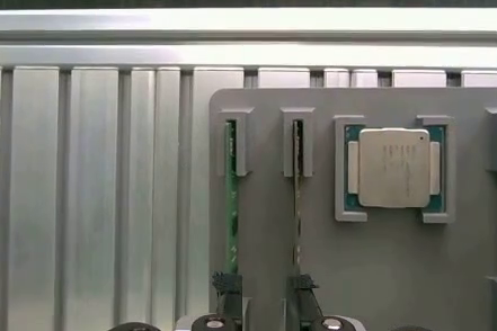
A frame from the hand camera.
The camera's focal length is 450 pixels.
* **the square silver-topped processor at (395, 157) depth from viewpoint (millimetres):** 241
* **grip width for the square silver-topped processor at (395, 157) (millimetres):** 38
